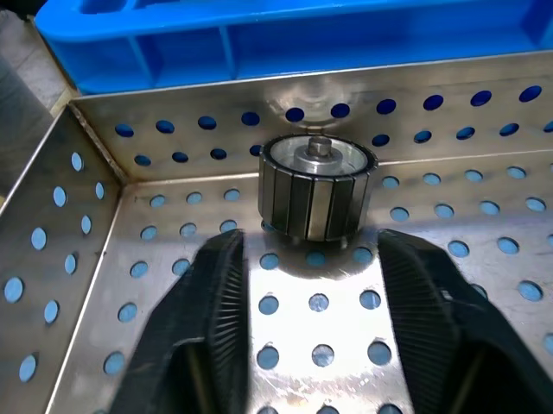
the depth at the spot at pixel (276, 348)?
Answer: roughly 9.6 centimetres
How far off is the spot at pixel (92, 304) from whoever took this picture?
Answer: roughly 11.0 centimetres
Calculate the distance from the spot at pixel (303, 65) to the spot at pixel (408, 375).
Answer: roughly 9.5 centimetres
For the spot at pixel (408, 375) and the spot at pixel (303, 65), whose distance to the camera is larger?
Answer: the spot at pixel (303, 65)
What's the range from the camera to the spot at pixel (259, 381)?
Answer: roughly 9.1 centimetres
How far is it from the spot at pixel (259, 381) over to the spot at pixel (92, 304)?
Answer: roughly 6.0 centimetres
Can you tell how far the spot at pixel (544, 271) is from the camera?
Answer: roughly 10.2 centimetres
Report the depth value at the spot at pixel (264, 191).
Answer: roughly 10.4 centimetres
